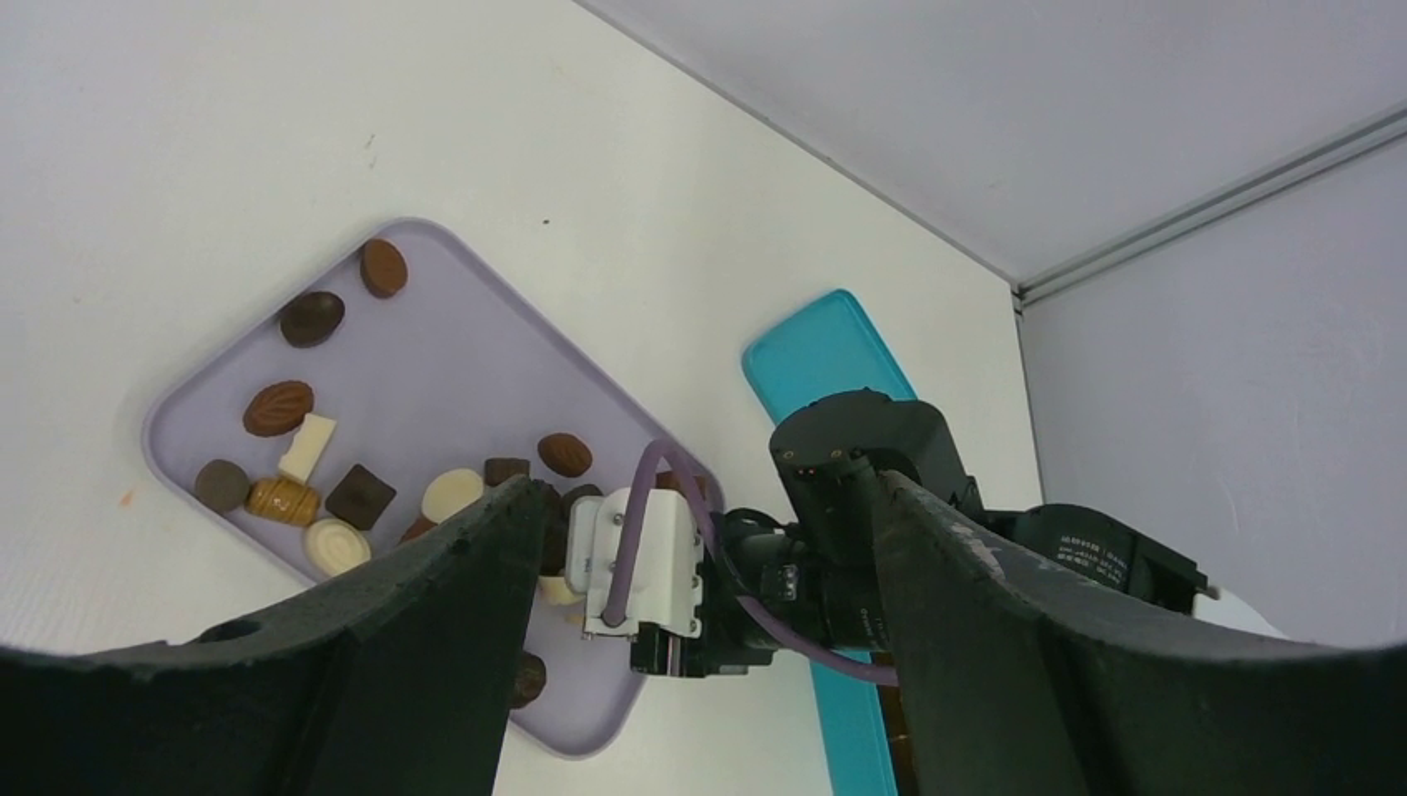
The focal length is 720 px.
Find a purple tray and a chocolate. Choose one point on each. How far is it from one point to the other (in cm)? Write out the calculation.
Purple tray: pixel (447, 377), depth: about 44.5 cm
Chocolate: pixel (364, 493), depth: about 37.8 cm
Offset across the image: about 6.7 cm
Depth offset = 44.5 - 37.8 = 6.7 cm
Distance = sqrt(offset across the image^2 + depth offset^2) = sqrt(6.7^2 + 6.7^2) = 9.5 cm
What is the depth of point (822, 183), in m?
0.775
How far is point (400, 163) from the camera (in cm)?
47.7
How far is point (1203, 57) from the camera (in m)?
0.685
